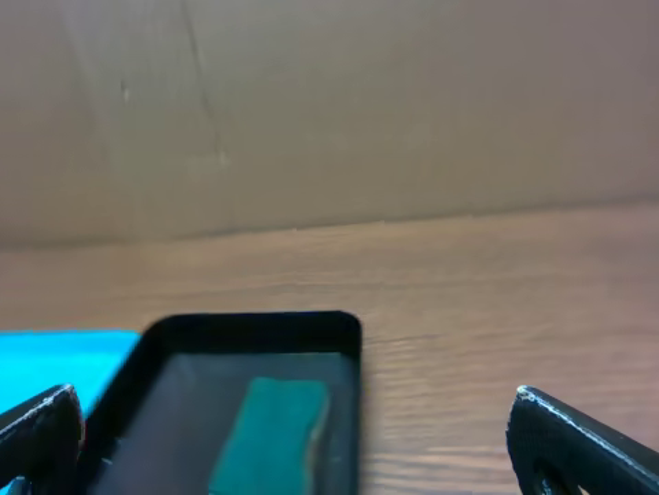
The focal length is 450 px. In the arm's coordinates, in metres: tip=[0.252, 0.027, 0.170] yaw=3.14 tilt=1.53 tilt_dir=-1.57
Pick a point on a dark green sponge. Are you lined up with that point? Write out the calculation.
Dark green sponge: pixel (264, 466)
Going straight down, the gripper lands: below the image
Gap right in the image: about -0.035 m
Gap up in the image: about 0.104 m
Image right, in the arm's axes = (cos(yaw), sin(yaw)) = (cos(3.14), sin(3.14)) = (-1.000, 0.002)
Image up, in the arm's axes = (-sin(yaw), cos(yaw)) = (-0.002, -1.000)
Move = gap right * image right + gap up * image up = -0.035 * (-1.000, 0.002) + 0.104 * (-0.002, -1.000) = (0.035, -0.104) m
Target = tip + move = (0.252, 0.027) + (0.035, -0.104) = (0.287, -0.077) m
Distance to move = sqrt(0.035^2 + (-0.104)^2) = 0.110 m
Lined up (within 0.02 m)? 0.110 >= 0.02, so no
